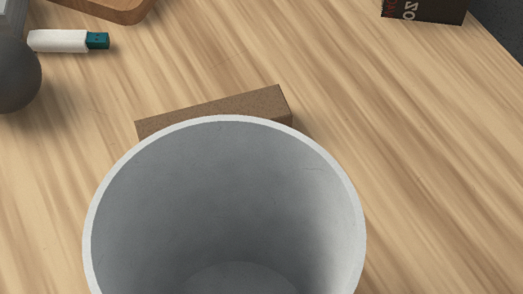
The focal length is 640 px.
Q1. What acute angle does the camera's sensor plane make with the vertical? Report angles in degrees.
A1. 56

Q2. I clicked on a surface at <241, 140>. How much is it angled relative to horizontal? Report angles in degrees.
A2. 87

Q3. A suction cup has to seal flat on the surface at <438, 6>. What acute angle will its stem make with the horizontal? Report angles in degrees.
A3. 0

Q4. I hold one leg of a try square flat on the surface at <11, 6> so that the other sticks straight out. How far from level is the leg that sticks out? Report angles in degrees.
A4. 1

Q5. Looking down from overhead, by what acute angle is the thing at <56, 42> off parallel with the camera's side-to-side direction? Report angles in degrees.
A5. 1

